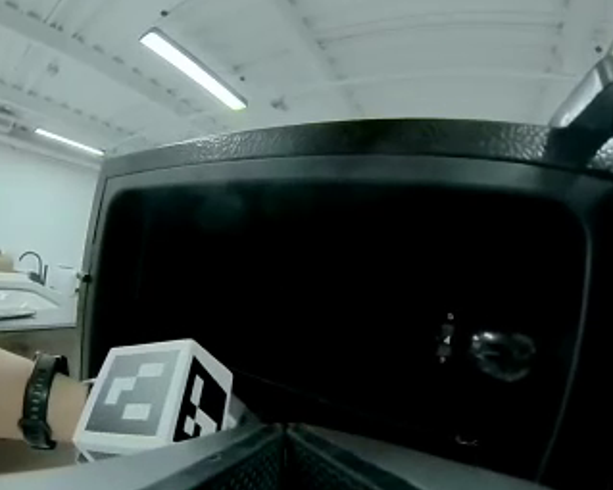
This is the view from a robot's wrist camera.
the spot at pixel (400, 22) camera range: 6.7 feet
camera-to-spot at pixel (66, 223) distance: 14.2 feet
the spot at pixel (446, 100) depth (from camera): 9.9 feet
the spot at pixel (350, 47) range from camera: 8.0 feet
